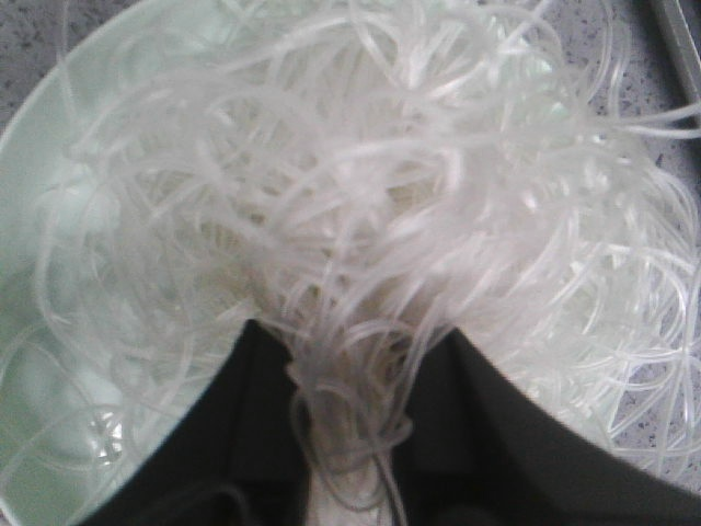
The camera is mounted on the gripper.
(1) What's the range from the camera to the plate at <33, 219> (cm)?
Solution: 13.3 cm.
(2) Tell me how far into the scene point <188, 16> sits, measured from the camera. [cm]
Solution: 13.8 cm.
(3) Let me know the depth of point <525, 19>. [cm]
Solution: 16.4 cm.
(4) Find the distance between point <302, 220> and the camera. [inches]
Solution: 4.6 in.
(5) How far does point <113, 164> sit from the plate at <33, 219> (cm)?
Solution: 2.3 cm.
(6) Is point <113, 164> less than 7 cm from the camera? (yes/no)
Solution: No.
